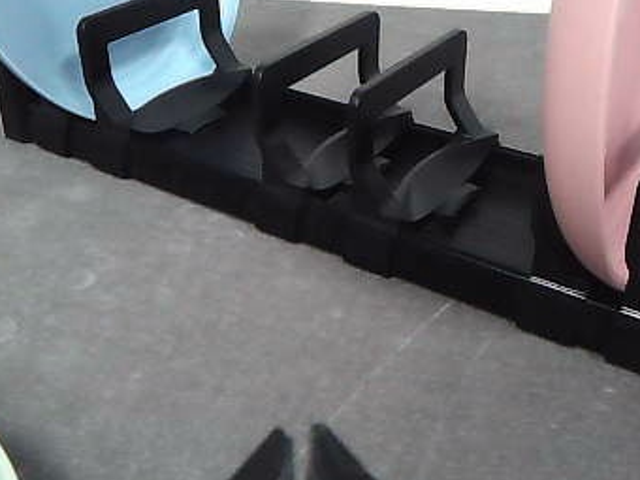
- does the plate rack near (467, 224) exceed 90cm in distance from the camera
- no
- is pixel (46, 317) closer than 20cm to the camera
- no
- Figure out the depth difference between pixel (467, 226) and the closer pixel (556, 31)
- 14.7cm
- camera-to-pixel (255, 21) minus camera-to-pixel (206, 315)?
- 31.5cm
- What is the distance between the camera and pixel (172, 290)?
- 36.0cm
